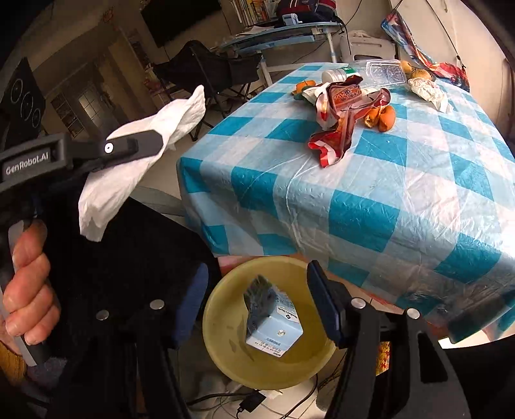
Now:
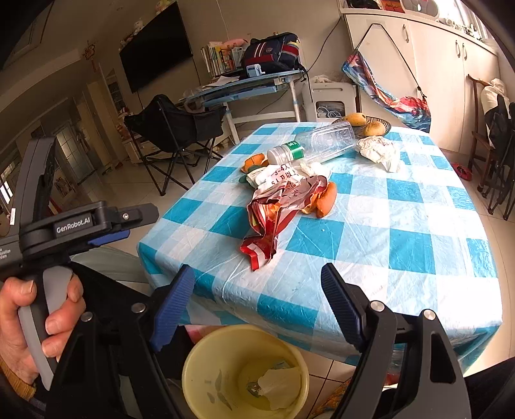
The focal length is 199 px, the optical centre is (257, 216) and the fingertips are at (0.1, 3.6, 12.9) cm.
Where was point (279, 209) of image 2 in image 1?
[348, 109]
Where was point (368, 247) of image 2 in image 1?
[433, 162]
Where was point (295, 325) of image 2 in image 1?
[370, 230]
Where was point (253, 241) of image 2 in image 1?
[324, 136]
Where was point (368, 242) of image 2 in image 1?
[432, 159]
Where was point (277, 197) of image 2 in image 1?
[347, 97]
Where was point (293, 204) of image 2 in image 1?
[361, 108]
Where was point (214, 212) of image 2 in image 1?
[268, 124]
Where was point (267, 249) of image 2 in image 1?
[338, 147]
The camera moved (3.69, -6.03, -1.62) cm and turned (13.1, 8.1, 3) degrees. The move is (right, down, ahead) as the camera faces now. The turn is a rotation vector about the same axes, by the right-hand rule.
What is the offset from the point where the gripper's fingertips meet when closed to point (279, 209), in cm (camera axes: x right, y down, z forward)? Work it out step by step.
In image 1: (348, 109)
Lens distortion: too large to triangulate
Depth by eye: about 17.3 cm
Right of the camera = (x - centre x) * depth / focal length = (279 - 257) * 17.3 / 199 = 1.9 cm
Down from the camera = (y - centre y) * depth / focal length = (209 - 216) * 17.3 / 199 = -0.6 cm
From the fingertips = (right, down, depth) - fingertips = (1.9, -0.6, 17.3) - (0.1, 3.6, 12.9) = (1.8, -4.2, 4.4) cm
Between the fingers? no
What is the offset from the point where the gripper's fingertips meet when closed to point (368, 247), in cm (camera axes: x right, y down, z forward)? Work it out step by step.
In image 1: (433, 162)
Lens distortion: too large to triangulate
Depth by eye: about 18.1 cm
Right of the camera: about 11.5 cm
Down from the camera: about 3.2 cm
From the fingertips = (right, down, depth) - fingertips = (11.5, 3.2, 18.1) - (0.1, 3.6, 12.9) = (11.4, -0.4, 5.2) cm
Between the fingers? no
